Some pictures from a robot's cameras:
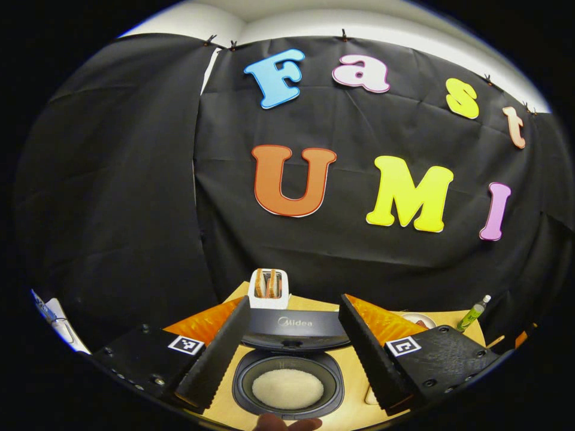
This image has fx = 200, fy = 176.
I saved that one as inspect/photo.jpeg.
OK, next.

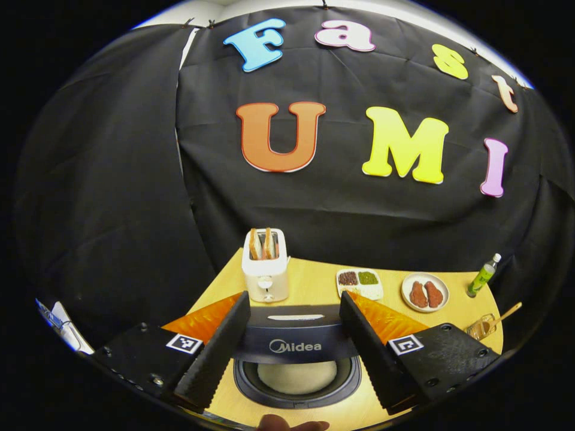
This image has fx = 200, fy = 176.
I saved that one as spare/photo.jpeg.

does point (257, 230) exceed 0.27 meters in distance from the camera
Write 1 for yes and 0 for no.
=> 1
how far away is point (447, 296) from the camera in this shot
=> 0.396 meters
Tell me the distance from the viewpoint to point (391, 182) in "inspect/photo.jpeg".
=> 0.586 meters
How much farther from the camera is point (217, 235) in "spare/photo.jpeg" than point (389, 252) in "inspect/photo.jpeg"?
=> 0.212 meters
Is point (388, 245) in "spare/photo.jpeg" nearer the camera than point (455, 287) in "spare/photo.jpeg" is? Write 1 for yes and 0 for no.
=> 0
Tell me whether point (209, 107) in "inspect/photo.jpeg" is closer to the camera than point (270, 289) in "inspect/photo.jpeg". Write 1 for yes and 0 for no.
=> 0
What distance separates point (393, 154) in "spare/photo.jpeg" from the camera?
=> 0.542 meters
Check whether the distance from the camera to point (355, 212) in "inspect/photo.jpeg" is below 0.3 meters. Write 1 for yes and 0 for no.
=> 0
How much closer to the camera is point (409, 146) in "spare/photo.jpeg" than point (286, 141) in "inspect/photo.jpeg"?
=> 0.139 meters
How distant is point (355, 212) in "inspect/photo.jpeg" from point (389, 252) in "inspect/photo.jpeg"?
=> 0.224 meters
